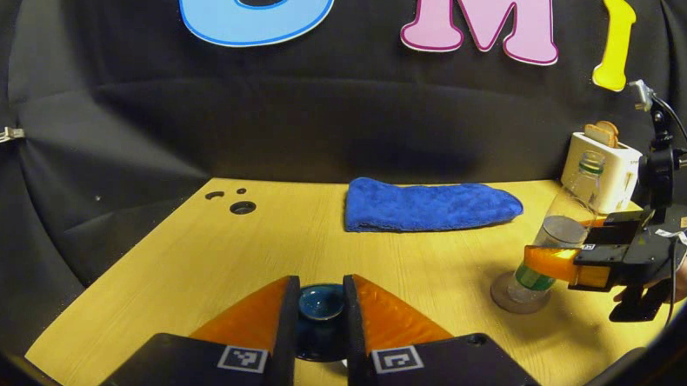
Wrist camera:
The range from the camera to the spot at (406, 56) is 45.2 cm.
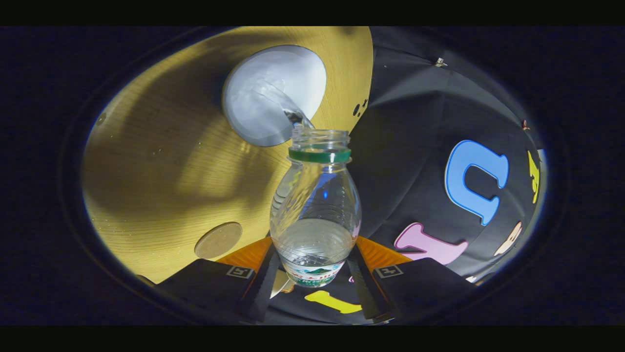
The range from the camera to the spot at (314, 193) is 8.6 cm.
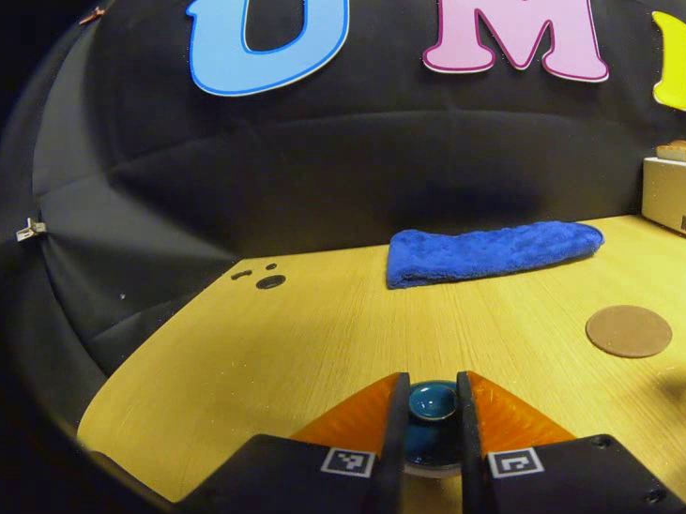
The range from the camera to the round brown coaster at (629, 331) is 19.5 cm.
